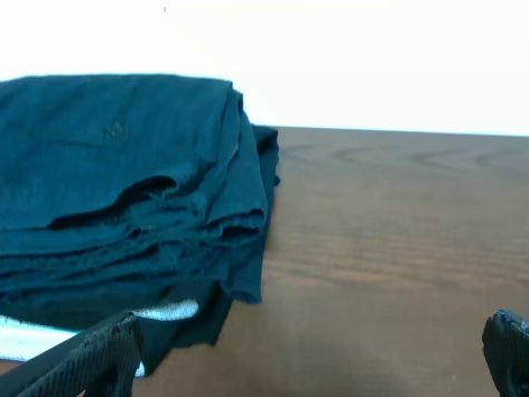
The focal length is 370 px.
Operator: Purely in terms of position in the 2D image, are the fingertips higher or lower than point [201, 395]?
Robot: The fingertips are higher in the 2D image.
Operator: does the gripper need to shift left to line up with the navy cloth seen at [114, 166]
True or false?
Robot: True
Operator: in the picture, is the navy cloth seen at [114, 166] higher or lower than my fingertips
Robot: The navy cloth seen at [114, 166] is higher in the picture.
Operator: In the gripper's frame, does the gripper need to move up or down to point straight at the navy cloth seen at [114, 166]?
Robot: You'd move down.
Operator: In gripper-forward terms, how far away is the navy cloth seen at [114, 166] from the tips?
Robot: About 20.2 centimetres, forward only.
